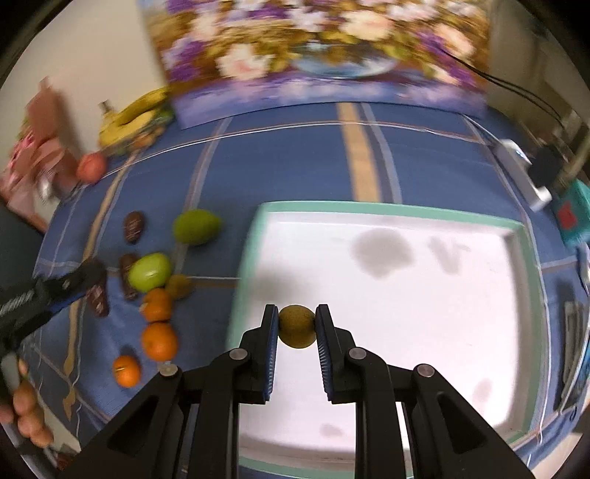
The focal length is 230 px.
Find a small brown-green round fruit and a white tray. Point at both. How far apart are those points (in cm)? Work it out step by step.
Small brown-green round fruit: pixel (297, 326), depth ≈ 12.3 cm
White tray: pixel (387, 209), depth ≈ 18.8 cm
Offset in the image plane ≈ 11.5 cm
Depth offset = 18.8 - 12.3 = 6.5 cm
Total distance = √(offset in the image plane² + depth offset²) = √(11.5² + 6.5²) = 13.2 cm
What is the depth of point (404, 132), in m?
0.257
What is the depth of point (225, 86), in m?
0.293
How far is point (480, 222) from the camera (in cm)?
17.2
